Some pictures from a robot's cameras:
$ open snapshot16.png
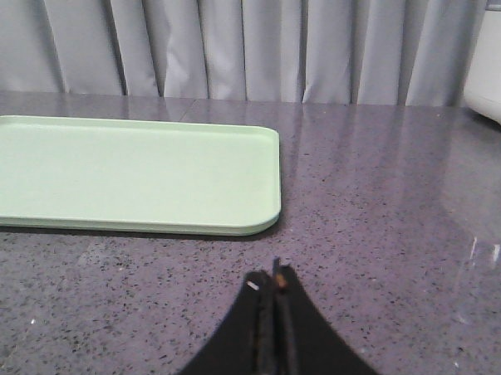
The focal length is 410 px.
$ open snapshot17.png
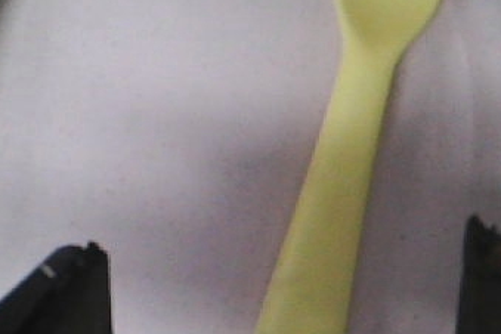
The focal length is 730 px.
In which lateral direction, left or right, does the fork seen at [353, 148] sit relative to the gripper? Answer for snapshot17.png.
Right.
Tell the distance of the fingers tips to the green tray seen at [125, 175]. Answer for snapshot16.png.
31.6 cm.
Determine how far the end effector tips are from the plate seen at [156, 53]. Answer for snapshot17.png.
8.0 cm.
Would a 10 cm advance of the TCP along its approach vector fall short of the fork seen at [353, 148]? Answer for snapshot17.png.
No.
